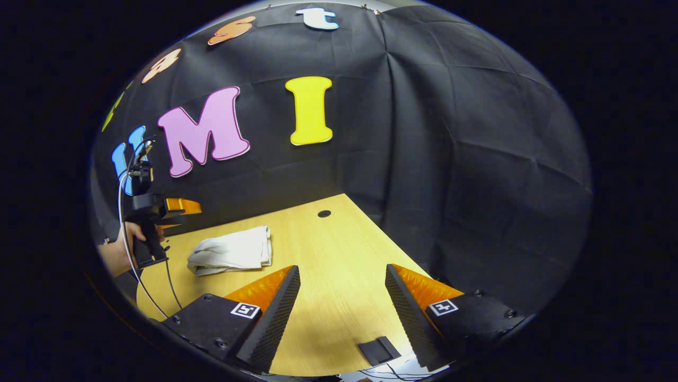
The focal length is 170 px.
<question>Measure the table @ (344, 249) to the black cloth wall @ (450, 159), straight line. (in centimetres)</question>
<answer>48.5 centimetres</answer>
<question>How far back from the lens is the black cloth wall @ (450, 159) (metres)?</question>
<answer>0.486 metres</answer>
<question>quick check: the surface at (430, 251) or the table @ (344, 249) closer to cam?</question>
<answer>The table @ (344, 249)</answer>
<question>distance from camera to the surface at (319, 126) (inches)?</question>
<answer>22.3 inches</answer>
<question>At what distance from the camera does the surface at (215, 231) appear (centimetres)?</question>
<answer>58.6 centimetres</answer>
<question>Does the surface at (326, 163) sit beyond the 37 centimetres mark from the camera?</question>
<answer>Yes</answer>
